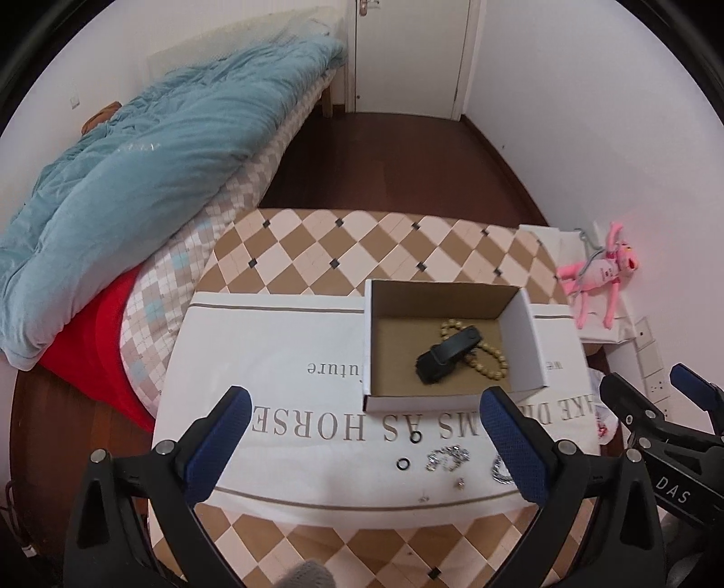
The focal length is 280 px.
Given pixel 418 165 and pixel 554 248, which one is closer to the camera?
pixel 554 248

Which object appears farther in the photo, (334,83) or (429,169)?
(334,83)

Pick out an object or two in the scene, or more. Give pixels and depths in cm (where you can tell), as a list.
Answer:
- blue duvet [135, 172]
- wooden bead bracelet [489, 362]
- black watch [446, 355]: 25.9 cm
- open cardboard box [525, 334]: 26.7 cm
- door [407, 54]
- thinner silver chain [446, 457]

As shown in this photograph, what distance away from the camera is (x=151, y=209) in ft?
0.964

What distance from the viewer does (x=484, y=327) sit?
12.97 inches

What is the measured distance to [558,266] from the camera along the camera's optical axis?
0.734 meters

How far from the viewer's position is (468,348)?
0.260 metres

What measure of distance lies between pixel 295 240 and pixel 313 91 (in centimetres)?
101.8

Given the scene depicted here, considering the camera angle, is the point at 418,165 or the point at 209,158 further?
the point at 418,165

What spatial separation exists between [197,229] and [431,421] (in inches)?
17.65

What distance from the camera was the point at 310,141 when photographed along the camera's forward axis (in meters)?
1.479

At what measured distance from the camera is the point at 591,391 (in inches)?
11.02

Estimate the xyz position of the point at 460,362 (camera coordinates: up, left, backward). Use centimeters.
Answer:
(-6.4, -11.2, -30.4)

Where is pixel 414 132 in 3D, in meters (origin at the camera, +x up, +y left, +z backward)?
(1.194, -0.344, -1.606)

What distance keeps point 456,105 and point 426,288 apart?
2.236 m

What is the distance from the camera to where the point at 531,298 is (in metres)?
0.358

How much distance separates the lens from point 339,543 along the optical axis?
0.198 meters

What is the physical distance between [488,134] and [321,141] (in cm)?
111.4
